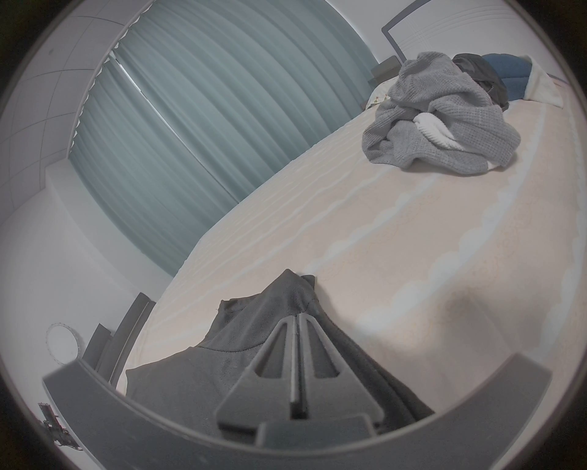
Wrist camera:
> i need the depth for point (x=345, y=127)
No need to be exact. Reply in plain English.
It's 69 centimetres away.
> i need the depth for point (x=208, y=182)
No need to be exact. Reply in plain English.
It's 126 centimetres away.
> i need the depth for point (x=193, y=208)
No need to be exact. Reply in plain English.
It's 139 centimetres away.
